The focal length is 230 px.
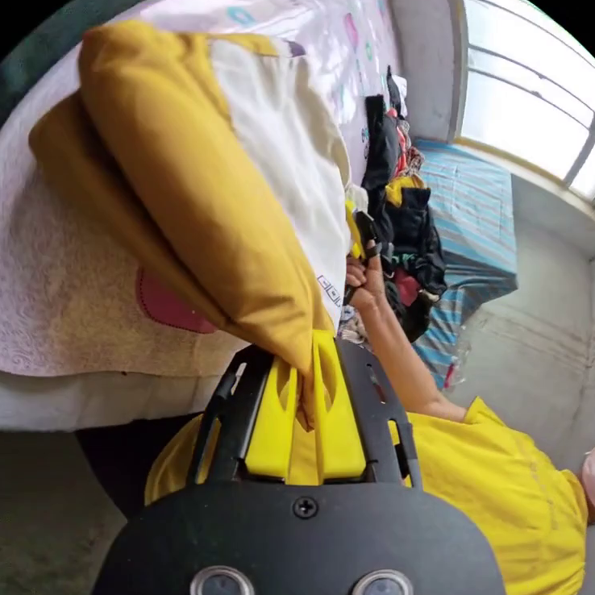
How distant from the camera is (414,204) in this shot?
52.44 inches

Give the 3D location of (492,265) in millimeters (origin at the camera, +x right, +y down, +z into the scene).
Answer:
(1983, -418, 1830)

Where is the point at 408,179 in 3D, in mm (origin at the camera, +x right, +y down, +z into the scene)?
(731, -821, 1339)

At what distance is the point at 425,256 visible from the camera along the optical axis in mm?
1461

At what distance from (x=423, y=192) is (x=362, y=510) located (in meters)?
1.696

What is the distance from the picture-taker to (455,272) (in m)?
2.011

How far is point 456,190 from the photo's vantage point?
2.256 meters

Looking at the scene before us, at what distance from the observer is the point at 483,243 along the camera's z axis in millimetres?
1944

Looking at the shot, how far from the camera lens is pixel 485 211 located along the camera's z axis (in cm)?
210.0

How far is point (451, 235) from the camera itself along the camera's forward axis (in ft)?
6.692

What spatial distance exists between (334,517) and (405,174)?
1.780 meters

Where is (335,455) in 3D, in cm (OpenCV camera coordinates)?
(1.2, 4.8, 5.8)

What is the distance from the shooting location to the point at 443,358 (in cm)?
187.0

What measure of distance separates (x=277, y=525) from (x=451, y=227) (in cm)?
274.3

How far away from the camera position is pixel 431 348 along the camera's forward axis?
6.315 feet

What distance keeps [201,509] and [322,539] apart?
0.101ft
